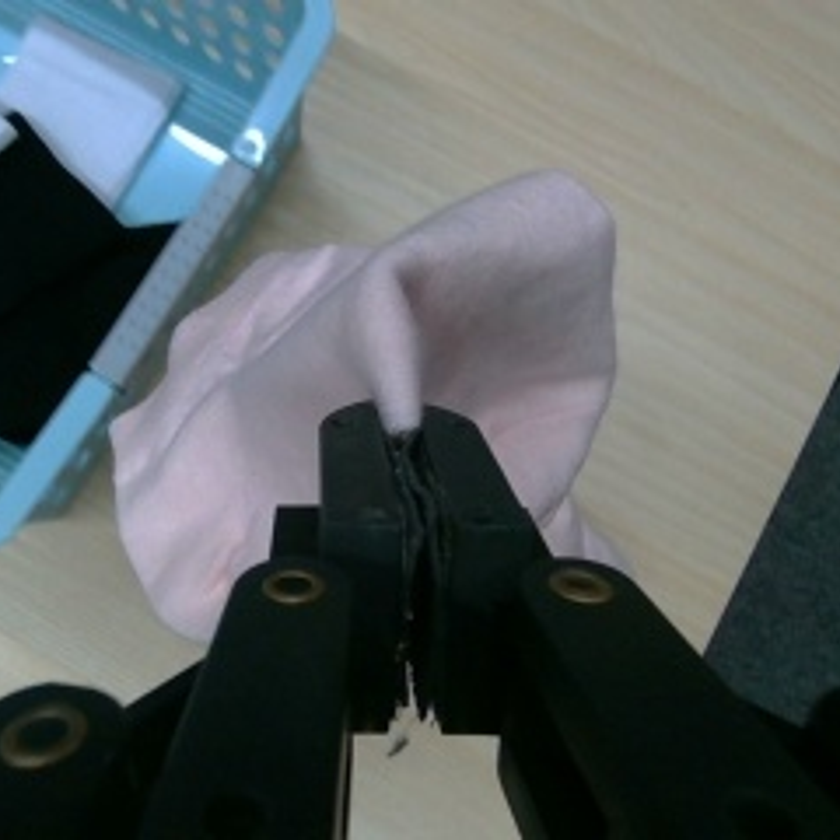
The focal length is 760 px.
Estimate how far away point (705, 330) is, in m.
0.313
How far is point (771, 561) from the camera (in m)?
0.945
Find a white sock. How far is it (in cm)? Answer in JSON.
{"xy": [92, 96], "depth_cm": 31.8}
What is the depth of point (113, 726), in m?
0.057
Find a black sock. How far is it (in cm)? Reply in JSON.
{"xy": [40, 257], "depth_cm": 29.0}
